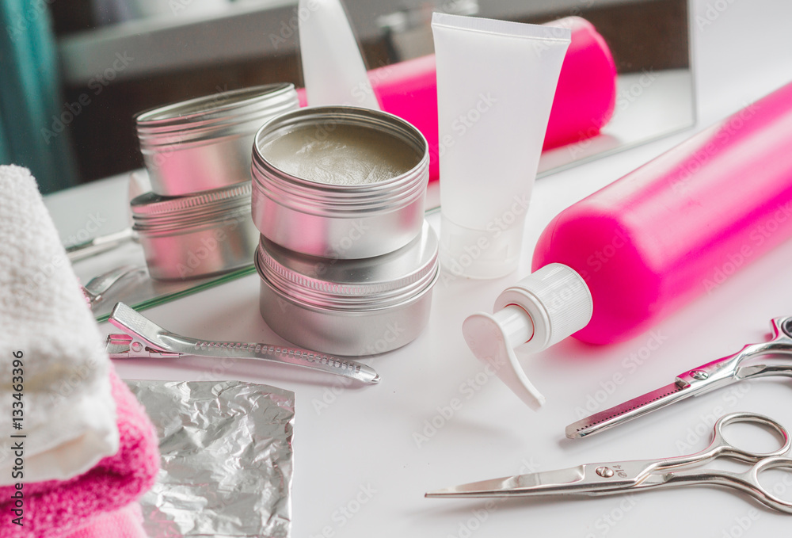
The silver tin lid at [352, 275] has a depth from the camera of 39.0 centimeters.
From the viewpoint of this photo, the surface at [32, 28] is 39.4 centimeters away.
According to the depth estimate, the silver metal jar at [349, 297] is 39.1 centimeters from the camera.
